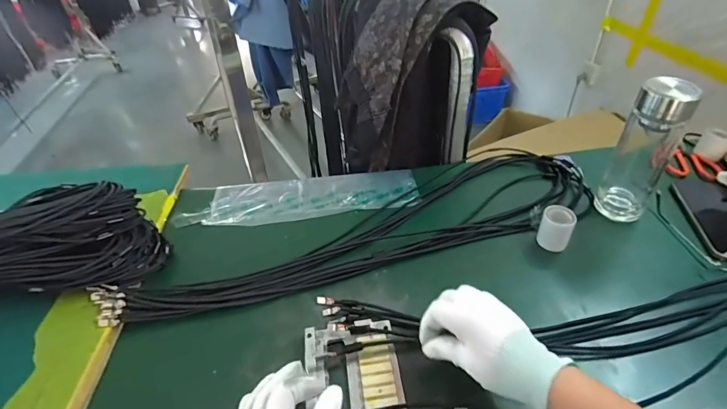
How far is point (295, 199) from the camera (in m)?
0.653
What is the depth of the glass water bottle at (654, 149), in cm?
55.4
